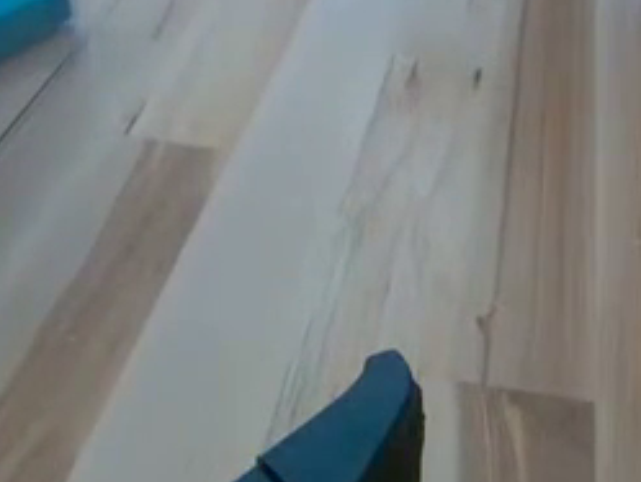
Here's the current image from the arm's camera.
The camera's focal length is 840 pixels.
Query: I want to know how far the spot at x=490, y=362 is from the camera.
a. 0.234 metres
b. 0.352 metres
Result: a.
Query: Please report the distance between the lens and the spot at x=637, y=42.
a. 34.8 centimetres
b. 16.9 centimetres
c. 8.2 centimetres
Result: a.
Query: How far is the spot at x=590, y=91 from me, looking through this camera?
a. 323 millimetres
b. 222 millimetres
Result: a.
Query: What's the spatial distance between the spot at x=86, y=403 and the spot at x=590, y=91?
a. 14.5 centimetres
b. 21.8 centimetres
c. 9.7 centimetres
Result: b.
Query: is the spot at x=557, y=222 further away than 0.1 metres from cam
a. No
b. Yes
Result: b.
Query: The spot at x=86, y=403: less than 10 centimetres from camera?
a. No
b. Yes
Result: a.
